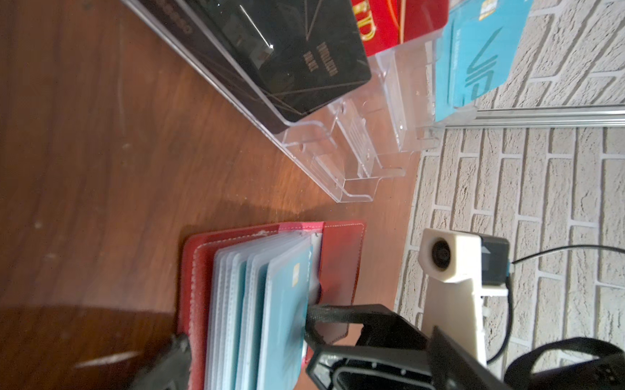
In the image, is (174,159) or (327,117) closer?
(174,159)

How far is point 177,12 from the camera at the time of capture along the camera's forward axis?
2.95 inches

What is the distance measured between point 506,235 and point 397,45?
67.3 centimetres

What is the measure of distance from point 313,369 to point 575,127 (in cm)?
83.2

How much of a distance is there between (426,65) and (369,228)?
8.27 inches

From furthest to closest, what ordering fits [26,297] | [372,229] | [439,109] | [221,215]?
[372,229], [439,109], [221,215], [26,297]

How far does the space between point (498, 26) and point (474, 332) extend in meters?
0.17

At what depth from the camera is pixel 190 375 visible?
95 millimetres

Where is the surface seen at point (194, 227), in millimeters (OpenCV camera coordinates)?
(-48, 13, 97)

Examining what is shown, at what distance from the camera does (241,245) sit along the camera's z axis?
0.11 m

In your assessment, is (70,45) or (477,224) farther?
(477,224)

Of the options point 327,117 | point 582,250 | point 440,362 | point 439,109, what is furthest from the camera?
point 582,250

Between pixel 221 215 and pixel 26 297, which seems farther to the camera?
pixel 221 215

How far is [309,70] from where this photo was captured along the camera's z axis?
10.1 cm

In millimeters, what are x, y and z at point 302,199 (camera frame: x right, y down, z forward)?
(-7, 4, 167)

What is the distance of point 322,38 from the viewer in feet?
0.30

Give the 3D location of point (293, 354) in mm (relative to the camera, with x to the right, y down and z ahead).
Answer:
(-11, 88, 139)

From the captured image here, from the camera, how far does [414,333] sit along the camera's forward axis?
166mm

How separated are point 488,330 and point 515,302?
0.09m

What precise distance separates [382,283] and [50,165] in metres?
0.47

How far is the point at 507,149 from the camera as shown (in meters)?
0.65

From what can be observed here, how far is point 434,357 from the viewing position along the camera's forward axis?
87 millimetres

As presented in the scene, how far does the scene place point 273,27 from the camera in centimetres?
8.5
